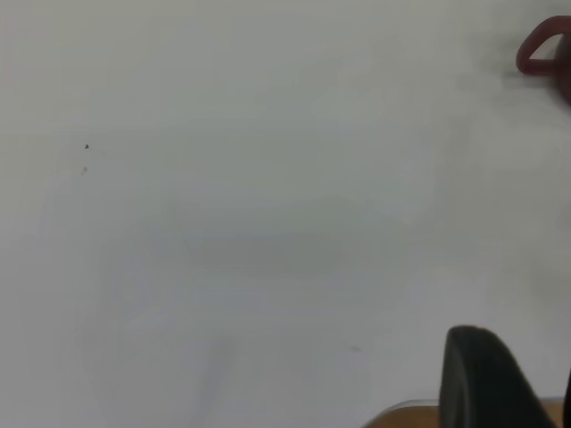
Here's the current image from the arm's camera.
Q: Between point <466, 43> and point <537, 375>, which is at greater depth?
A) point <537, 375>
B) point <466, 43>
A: B
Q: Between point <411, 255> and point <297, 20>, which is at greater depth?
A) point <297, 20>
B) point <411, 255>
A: A
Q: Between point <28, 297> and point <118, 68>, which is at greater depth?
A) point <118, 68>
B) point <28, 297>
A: A
